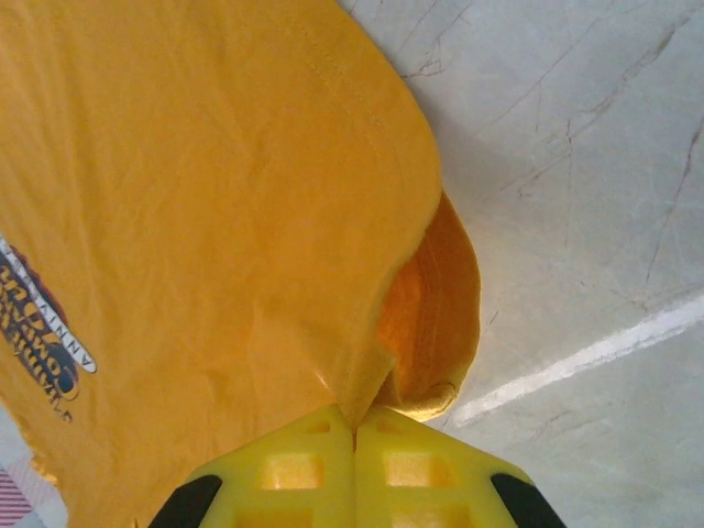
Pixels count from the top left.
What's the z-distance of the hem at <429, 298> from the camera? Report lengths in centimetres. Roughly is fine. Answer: 16 cm
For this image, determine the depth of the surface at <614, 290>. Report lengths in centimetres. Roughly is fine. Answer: 14 cm
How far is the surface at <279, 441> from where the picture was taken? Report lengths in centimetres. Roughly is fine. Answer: 7 cm
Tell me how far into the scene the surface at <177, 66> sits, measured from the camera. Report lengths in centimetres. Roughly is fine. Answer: 19 cm
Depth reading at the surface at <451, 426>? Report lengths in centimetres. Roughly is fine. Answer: 19 cm
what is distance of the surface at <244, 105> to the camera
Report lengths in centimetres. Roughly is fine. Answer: 18 cm
